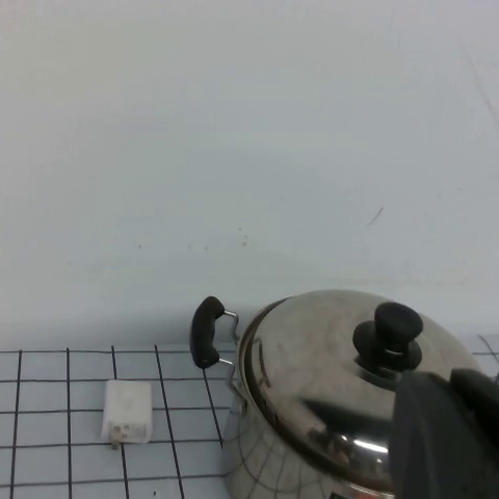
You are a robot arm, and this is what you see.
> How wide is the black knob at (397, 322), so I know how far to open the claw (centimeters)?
3 cm
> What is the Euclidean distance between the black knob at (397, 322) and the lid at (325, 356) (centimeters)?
6 cm
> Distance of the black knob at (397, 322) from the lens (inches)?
18 in
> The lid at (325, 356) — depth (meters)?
0.49 m
